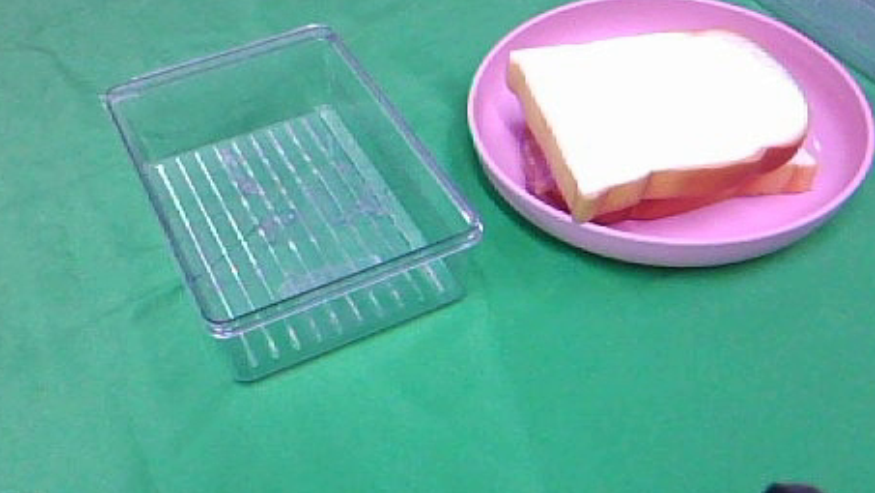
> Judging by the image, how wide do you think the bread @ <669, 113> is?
14.2 centimeters
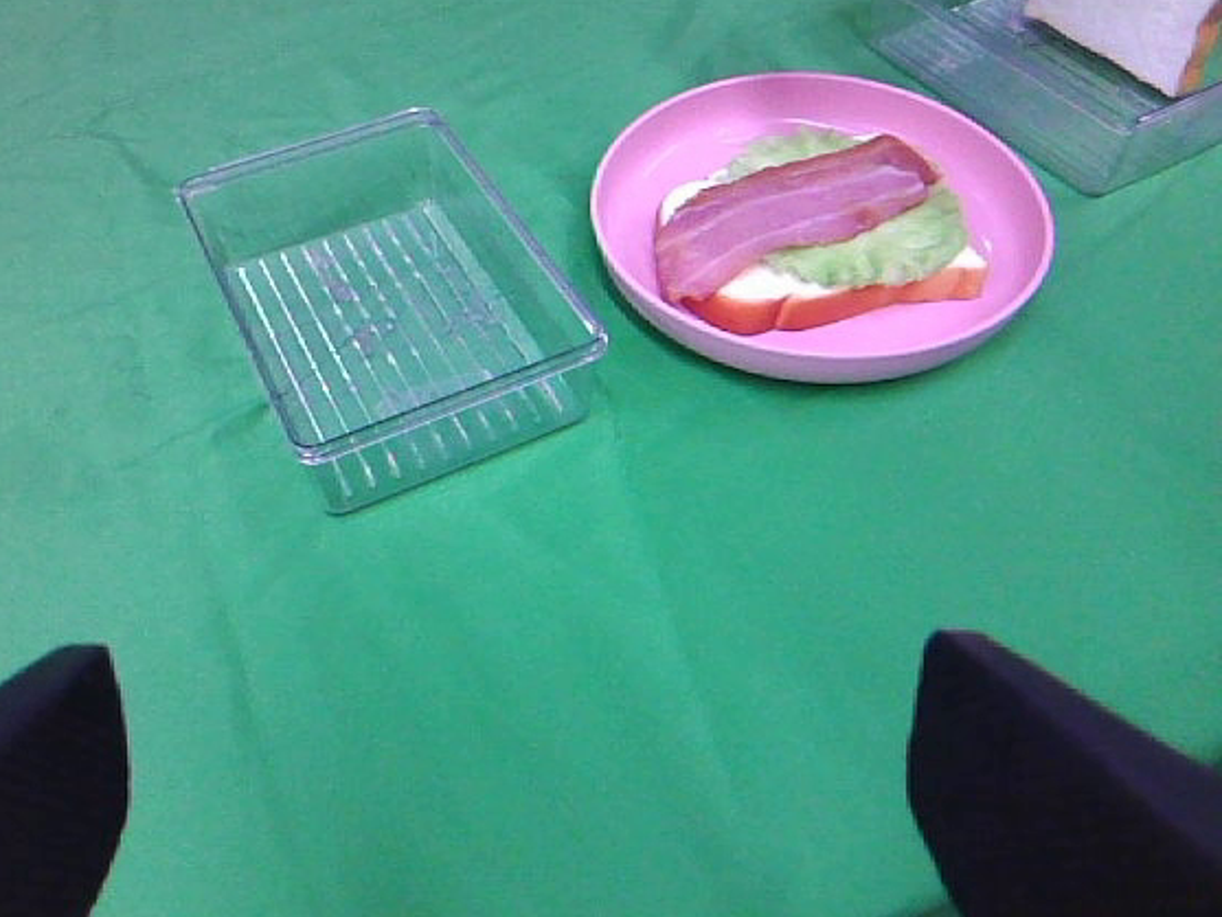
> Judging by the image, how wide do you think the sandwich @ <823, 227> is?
14.7 centimeters
